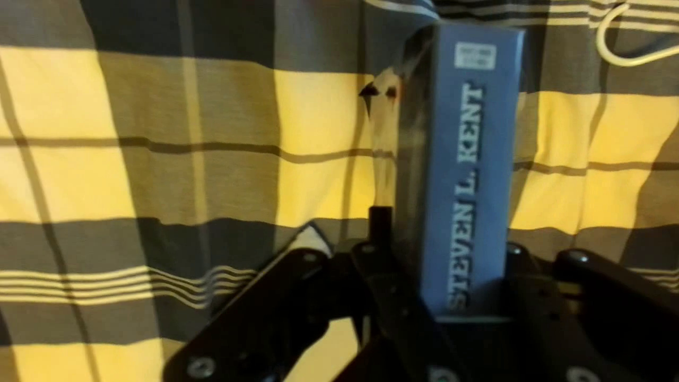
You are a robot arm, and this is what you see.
The scene depth at the spot at pixel (x=564, y=50) is 35 cm.
The spot at pixel (x=50, y=193) is at a depth of 36 cm.
Seen from the camera, the spot at pixel (x=183, y=37) lies at a depth of 32 cm.
The camera's distance to the spot at pixel (x=305, y=77) comes out to 34 cm.
The camera is separated from the spot at pixel (x=624, y=123) by 40 cm.
